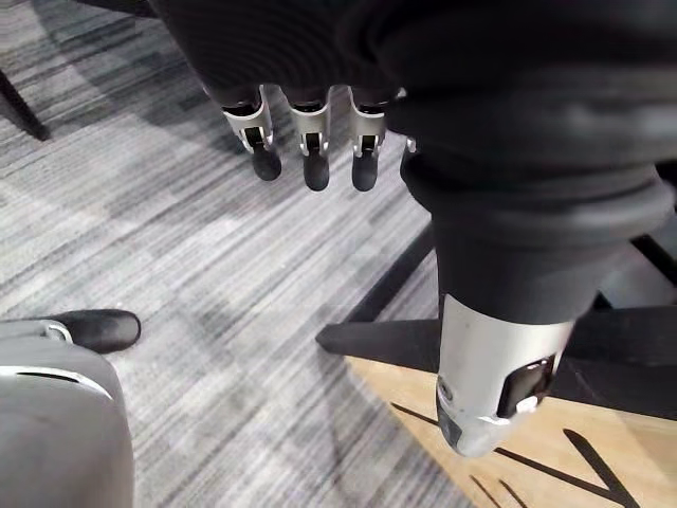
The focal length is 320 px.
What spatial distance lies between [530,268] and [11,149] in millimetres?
750

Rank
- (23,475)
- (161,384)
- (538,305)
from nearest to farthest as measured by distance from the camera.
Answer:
(538,305) → (23,475) → (161,384)

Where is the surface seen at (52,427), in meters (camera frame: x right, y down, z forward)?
(-0.159, 0.088, 0.171)

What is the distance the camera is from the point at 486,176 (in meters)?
0.060

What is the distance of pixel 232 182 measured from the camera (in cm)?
61.9

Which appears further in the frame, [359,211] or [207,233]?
[359,211]

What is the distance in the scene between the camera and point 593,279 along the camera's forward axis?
0.228 ft

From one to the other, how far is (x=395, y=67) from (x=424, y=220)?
727mm

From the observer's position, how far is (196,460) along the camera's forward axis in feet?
1.682

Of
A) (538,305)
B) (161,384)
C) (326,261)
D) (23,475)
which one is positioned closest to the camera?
(538,305)

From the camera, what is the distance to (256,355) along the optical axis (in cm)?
57.4

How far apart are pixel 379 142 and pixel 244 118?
6.8 centimetres

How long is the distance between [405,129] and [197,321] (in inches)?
22.47

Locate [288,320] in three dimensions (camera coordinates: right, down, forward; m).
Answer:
(-0.112, 0.107, 0.605)

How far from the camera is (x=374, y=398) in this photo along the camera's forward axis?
0.637m

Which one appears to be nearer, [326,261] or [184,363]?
[184,363]

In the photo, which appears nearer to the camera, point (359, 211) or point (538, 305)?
point (538, 305)

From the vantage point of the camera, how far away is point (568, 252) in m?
0.064

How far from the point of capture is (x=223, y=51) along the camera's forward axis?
0.258 feet

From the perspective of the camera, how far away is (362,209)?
2.325ft

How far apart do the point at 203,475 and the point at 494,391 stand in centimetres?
58.3

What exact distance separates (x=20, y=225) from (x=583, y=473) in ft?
2.466

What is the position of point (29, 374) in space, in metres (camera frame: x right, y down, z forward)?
(-0.199, 0.069, 0.198)
